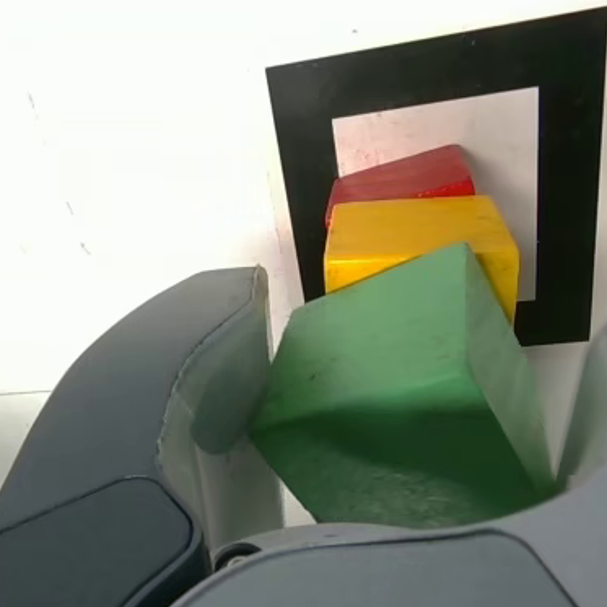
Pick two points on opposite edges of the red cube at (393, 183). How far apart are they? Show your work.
Actual size: about 3.9 cm
Opposite edges: (330, 198), (469, 167)
Size in the image = sqrt((469 - 330)^2 + (198 - 167)^2) = 142 px
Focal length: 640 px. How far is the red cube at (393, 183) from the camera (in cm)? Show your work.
Depth = focal length * actual size / size in the image = 640 * 3.9 / 142 = 17.6 cm
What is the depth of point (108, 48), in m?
0.20
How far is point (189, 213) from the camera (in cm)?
22.1
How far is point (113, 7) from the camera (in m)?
0.19
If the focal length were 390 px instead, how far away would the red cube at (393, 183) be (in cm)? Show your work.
Depth = focal length * actual size / size in the image = 390 * 3.9 / 142 = 10.7 cm
